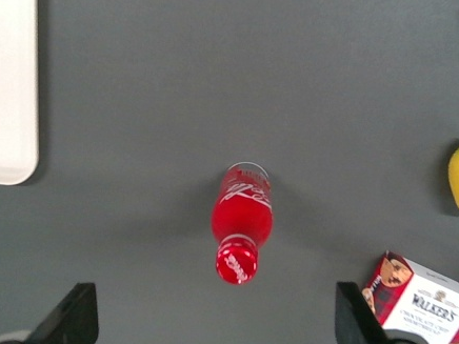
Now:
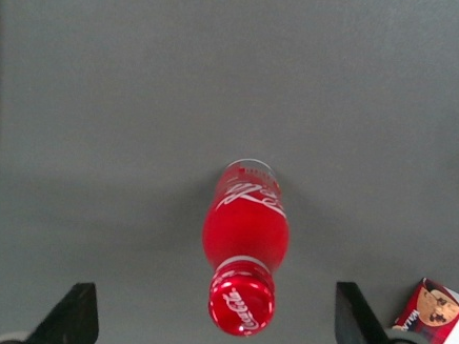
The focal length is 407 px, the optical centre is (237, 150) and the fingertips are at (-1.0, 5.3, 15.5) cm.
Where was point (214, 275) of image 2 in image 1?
[219, 246]
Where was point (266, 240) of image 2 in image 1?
[255, 224]
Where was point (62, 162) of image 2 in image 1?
[101, 167]
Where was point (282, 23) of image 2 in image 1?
[271, 53]
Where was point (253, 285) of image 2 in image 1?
[245, 252]
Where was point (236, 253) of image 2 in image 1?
[234, 232]
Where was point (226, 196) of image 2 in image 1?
[227, 193]
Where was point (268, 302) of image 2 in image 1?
[253, 263]
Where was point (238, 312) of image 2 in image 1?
[234, 269]
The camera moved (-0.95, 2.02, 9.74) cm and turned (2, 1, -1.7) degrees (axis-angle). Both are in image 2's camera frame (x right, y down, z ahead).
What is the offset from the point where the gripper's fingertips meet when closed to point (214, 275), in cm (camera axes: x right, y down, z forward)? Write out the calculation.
Same point in image 1: (219, 246)
Lens distortion: small, but the point shifts too little to triangulate reliably
Estimated depth ~ 18.6 cm
Right of the camera = (x - centre x) * depth / focal length = (214 - 237) * 18.6 / 407 = -1.1 cm
Down from the camera = (y - centre y) * depth / focal length = (275 - 150) * 18.6 / 407 = 5.7 cm
Offset = (right, down, depth) - fingertips = (-1.1, 5.7, 18.6) - (-1.0, 5.3, 15.5) = (-0.1, 0.4, 3.1) cm
Between the fingers? no
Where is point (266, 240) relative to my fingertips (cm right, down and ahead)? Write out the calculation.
Same point in image 1: (255, 224)
Lens distortion: small, but the point shifts too little to triangulate reliably
Estimated depth ~ 21.5 cm
Right of the camera = (x - centre x) * depth / focal length = (266 - 237) * 21.5 / 407 = 1.5 cm
Down from the camera = (y - centre y) * depth / focal length = (240 - 150) * 21.5 / 407 = 4.8 cm
Offset = (right, down, depth) - fingertips = (1.5, 4.8, 21.5) - (-1.0, 5.3, 15.5) = (2.5, -0.5, 6.0) cm
Between the fingers? no
